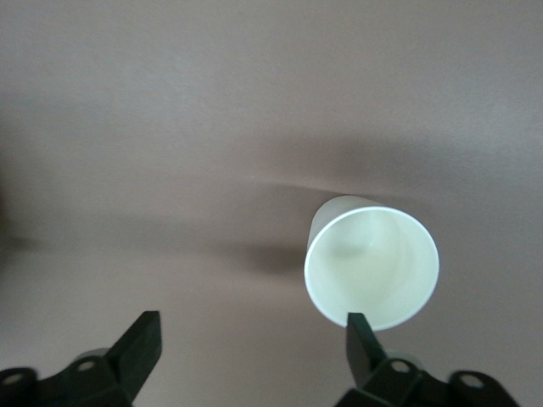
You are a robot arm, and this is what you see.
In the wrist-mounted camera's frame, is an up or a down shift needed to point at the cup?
up
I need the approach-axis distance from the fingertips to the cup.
9.5 cm
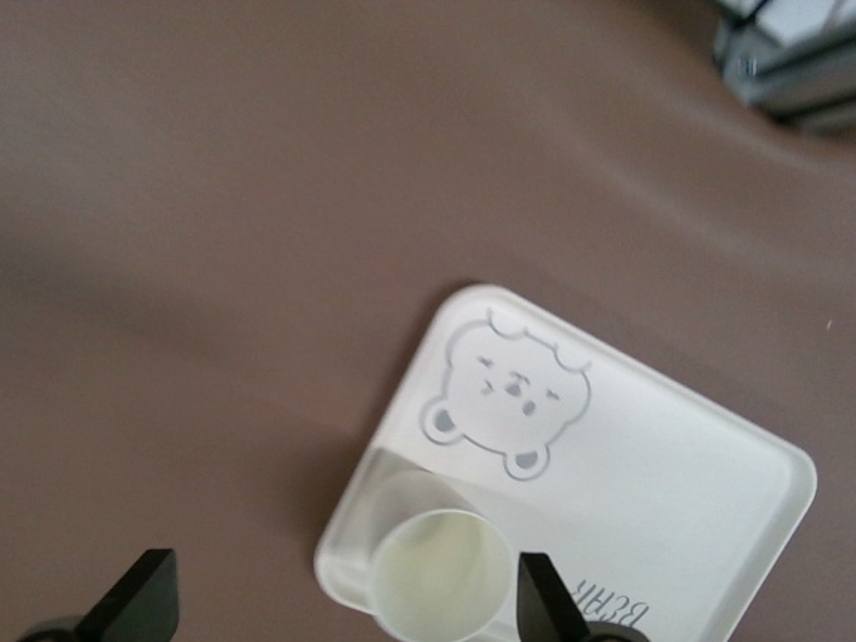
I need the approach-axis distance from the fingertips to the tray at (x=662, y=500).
22.6 cm
